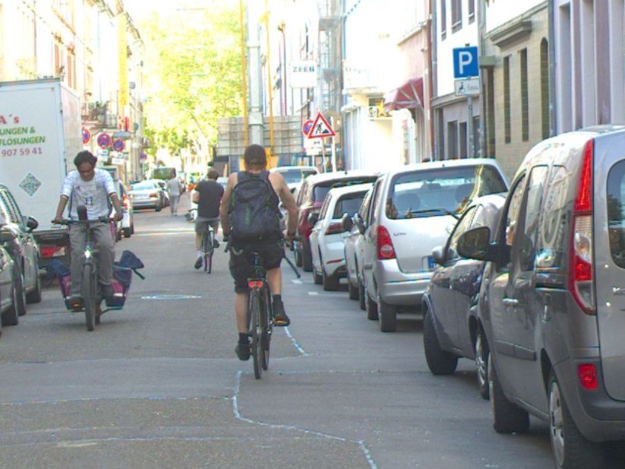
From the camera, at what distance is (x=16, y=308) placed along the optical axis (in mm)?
26118

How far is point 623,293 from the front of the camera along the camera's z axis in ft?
40.6

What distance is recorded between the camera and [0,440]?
15288mm

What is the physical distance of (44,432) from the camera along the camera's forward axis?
1576 cm

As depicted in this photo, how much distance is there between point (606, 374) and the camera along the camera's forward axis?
12349 millimetres

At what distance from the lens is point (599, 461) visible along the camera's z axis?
1257cm

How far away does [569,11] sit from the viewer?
137ft

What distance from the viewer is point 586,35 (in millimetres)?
40113

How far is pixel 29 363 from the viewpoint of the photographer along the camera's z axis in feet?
71.6

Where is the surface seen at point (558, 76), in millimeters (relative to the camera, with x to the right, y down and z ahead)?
(4078, -2600, 43088)
